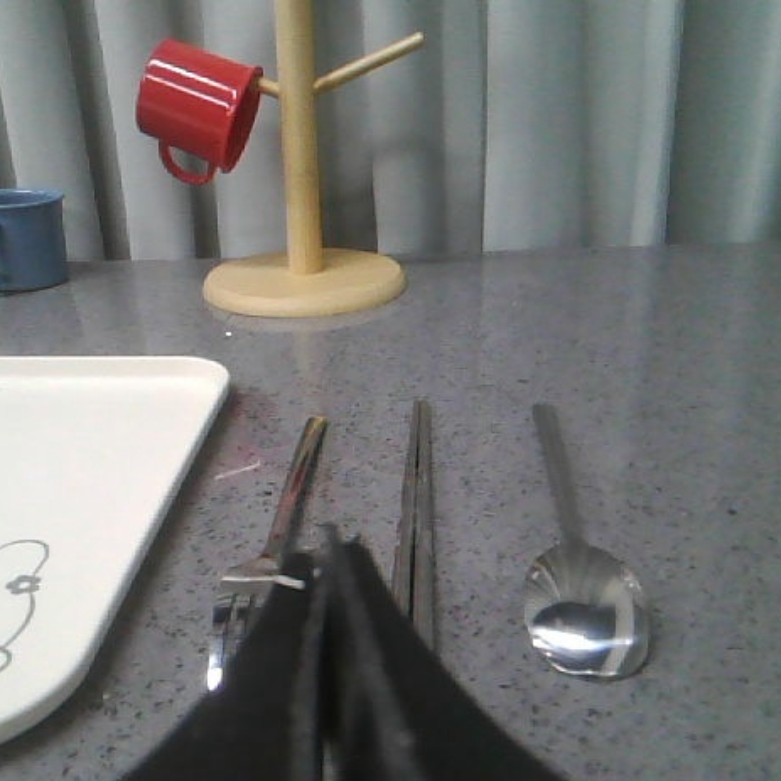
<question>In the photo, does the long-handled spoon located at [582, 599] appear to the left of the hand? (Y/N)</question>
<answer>N</answer>
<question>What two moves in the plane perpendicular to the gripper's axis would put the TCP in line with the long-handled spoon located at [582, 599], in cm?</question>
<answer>Right: 7.9 cm, down: 8.1 cm</answer>
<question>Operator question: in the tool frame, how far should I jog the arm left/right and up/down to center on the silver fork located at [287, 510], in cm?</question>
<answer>Left: 1.5 cm, down: 8.8 cm</answer>
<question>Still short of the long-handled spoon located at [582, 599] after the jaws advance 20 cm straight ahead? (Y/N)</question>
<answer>N</answer>
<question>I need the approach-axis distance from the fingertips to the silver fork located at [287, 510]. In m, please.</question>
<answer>0.187 m</answer>
